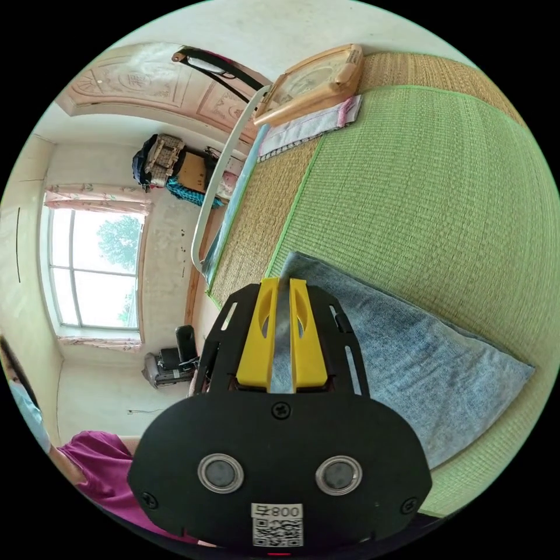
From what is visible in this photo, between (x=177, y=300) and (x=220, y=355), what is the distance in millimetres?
3501

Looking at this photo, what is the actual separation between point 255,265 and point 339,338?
0.417 m

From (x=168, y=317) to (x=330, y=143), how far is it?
3736 mm

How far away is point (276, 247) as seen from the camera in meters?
0.406

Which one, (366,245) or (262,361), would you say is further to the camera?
(366,245)

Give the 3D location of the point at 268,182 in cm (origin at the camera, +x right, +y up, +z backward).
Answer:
(-4.7, 32.6, -46.2)

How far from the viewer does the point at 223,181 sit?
5.256 ft

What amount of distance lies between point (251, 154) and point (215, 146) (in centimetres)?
142.8

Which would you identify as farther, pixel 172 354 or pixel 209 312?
pixel 172 354

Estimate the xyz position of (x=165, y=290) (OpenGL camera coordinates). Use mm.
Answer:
(-2214, -104, -2638)

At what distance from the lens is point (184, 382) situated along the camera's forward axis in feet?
9.584

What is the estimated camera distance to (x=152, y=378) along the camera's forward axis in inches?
102.53

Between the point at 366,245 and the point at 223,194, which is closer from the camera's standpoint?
the point at 366,245

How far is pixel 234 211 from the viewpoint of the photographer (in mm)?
595

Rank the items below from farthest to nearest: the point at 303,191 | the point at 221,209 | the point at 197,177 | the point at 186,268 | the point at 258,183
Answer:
the point at 186,268 → the point at 221,209 → the point at 197,177 → the point at 258,183 → the point at 303,191

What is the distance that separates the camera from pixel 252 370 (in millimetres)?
62

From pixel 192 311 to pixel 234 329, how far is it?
11.779 feet

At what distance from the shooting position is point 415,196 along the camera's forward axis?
0.184m

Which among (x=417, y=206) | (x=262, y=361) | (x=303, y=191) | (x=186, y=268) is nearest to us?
(x=262, y=361)

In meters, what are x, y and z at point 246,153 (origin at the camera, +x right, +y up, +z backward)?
(-0.416, 1.498, -1.487)

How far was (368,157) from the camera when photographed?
235 millimetres

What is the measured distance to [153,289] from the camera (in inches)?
97.46

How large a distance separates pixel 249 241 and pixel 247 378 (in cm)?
48.7
